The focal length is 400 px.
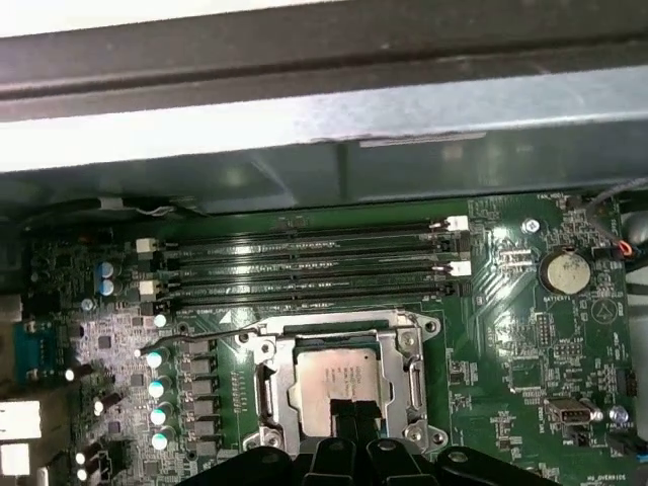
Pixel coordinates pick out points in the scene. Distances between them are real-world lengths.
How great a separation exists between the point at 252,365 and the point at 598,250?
181 mm

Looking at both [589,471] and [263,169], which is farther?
[589,471]

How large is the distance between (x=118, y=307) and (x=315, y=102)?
194 millimetres

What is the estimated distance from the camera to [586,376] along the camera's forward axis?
0.195 metres

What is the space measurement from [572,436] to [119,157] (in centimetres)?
22.8

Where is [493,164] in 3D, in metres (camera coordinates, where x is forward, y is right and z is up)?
(0.130, 0.055, 0.028)

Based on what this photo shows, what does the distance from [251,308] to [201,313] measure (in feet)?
0.086

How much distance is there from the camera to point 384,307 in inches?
7.86

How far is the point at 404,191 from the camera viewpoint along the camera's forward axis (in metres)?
0.174

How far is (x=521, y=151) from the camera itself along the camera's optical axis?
0.378 feet

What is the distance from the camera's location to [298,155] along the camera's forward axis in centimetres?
10.5

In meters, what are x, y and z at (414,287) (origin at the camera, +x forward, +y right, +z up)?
(0.197, 0.045, -0.019)

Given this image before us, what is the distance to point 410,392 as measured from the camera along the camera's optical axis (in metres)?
0.194

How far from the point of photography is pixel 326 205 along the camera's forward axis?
0.196 meters

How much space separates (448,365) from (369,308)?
1.91 inches

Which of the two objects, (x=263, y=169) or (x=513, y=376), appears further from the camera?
(x=513, y=376)

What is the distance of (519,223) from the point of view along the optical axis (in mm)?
197

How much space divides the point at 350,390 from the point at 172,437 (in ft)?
0.317

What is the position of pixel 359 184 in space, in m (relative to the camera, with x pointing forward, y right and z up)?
(0.151, 0.014, 0.024)

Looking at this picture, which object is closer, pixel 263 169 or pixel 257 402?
pixel 263 169

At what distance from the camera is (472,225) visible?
0.651 feet
